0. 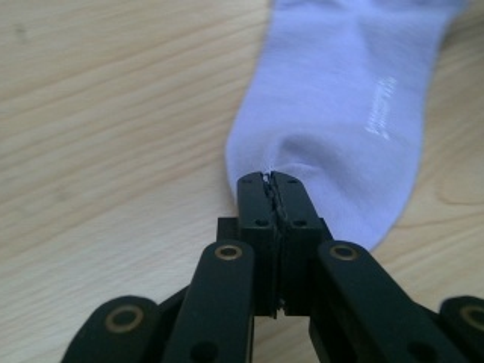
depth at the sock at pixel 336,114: 13.3 cm.
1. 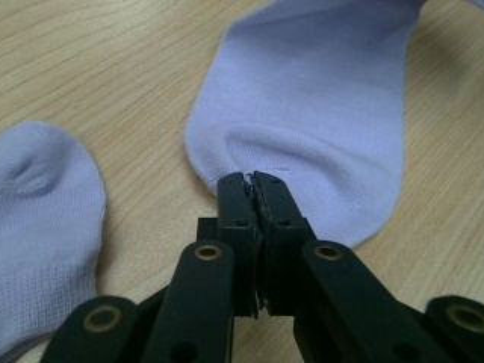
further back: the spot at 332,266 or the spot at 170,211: The spot at 170,211.
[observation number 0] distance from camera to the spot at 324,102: 13.7 cm.
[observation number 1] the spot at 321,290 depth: 6.2 cm.
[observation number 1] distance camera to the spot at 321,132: 11.7 cm.
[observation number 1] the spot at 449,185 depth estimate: 13.2 cm.
